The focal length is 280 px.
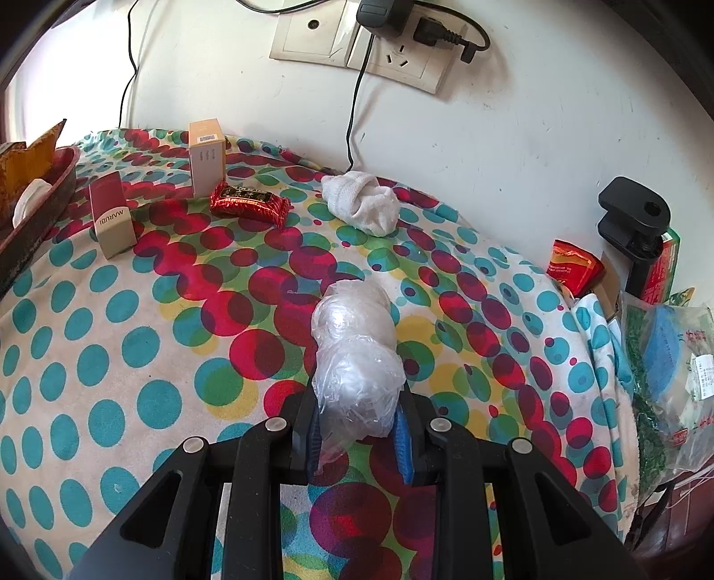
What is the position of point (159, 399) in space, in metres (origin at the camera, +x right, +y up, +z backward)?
(-0.091, -0.044, -0.098)

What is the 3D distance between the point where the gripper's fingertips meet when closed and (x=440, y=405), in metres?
0.047

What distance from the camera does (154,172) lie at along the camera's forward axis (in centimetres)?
20.7

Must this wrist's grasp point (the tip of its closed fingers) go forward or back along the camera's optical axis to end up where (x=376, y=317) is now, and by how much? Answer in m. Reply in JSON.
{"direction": "back", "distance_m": 0.022}

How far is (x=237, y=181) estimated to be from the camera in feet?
0.718

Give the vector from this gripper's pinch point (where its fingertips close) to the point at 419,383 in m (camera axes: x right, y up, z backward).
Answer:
(0.033, -0.005, -0.009)

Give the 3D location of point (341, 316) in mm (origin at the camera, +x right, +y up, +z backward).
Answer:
(-5, -5, -109)

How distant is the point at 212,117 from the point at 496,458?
391 millimetres

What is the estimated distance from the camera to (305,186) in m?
0.237

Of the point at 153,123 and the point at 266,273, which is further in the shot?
the point at 153,123

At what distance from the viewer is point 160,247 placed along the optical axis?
0.496 ft

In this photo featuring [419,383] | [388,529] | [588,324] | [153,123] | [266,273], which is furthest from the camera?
[153,123]

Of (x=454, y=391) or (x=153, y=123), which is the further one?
(x=153, y=123)

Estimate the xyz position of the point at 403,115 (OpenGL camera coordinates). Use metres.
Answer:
(0.044, 0.175, -0.208)

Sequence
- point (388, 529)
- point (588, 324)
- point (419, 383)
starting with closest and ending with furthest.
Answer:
point (388, 529) → point (419, 383) → point (588, 324)

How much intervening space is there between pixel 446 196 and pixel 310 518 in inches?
11.15

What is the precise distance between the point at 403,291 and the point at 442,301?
0.104 ft

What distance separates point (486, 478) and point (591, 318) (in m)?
0.229

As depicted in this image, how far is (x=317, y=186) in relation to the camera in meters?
0.242

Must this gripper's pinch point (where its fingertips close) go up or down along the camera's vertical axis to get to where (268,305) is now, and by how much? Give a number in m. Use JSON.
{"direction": "up", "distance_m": 0.035}

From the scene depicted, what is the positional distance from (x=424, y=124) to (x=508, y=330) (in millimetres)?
195

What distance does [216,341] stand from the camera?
0.412ft

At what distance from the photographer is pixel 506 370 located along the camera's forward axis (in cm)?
15.8

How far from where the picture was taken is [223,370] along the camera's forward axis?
0.385 ft

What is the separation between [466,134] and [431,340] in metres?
0.193

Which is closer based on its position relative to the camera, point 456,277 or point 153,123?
point 456,277

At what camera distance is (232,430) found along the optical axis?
101mm
